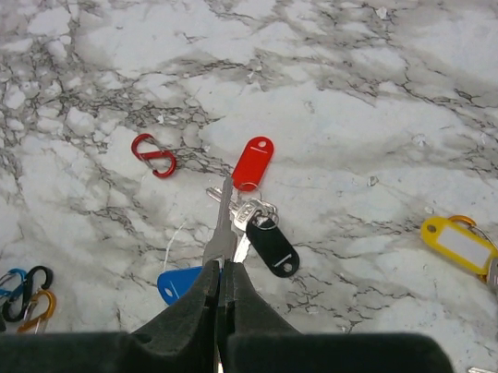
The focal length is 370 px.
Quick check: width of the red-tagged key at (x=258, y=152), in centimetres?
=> 2.2 centimetres
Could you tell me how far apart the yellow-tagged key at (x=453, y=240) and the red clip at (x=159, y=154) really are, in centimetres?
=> 22.3 centimetres
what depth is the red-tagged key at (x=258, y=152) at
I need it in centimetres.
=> 28.2 centimetres
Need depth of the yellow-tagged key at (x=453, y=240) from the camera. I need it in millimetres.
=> 223 millimetres
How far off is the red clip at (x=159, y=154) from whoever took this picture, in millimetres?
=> 299 millimetres
